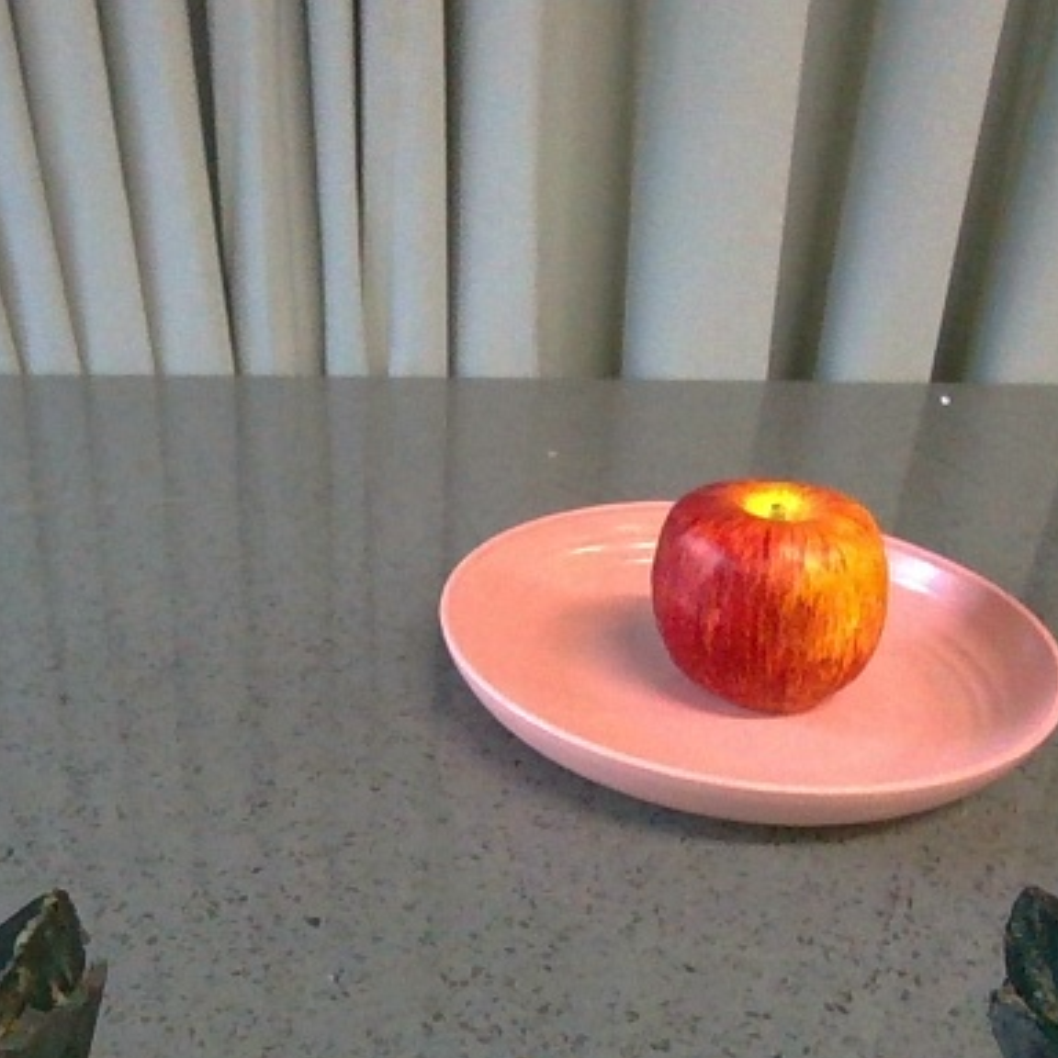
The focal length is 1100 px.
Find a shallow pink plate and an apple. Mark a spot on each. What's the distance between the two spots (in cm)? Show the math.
Shallow pink plate: at (546, 615), depth: about 39.6 cm
Apple: at (772, 588), depth: about 31.1 cm
Offset in the image plane: about 5.5 cm
Depth offset = 39.6 - 31.1 = 8.5 cm
Straight-line distance = sqrt(offset in the image plane^2 + depth offset^2) = sqrt(5.5^2 + 8.5^2) = 10.1 cm
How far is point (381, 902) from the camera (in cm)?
27.6
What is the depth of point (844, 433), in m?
0.62
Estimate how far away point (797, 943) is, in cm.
26.5
